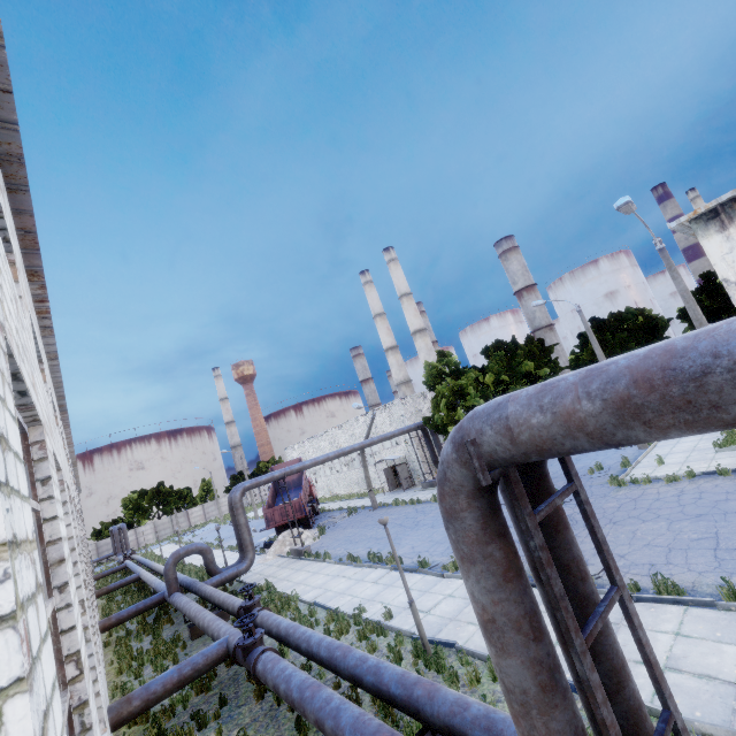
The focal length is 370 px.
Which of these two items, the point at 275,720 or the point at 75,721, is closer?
the point at 75,721

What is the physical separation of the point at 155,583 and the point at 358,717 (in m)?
22.7

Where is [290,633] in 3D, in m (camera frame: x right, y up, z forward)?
(-2.08, -7.11, 9.88)

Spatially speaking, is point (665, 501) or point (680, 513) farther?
point (665, 501)

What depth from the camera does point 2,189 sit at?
5.27 m

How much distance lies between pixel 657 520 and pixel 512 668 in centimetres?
1213

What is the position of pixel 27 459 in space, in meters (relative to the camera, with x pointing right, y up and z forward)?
(-4.15, -1.11, 4.48)

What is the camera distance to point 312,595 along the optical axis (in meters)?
15.5

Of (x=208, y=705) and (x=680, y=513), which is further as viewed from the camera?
(x=680, y=513)

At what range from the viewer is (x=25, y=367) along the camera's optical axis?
3.80m

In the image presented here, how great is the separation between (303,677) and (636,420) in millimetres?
8553

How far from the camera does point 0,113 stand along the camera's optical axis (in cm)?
490

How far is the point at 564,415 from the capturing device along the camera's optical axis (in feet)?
8.32

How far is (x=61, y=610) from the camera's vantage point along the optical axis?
4.29m

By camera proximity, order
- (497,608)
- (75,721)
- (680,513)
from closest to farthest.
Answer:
1. (497,608)
2. (75,721)
3. (680,513)

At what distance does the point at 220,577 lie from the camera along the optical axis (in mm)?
19078

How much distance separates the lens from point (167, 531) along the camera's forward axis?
6888 centimetres

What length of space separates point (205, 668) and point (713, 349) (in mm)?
13503

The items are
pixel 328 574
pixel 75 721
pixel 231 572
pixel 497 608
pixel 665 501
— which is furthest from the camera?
pixel 231 572

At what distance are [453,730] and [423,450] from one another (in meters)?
25.3

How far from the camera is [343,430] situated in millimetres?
41156

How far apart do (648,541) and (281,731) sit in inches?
430

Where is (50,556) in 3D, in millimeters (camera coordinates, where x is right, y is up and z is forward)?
(-3787, -2239, 4383)
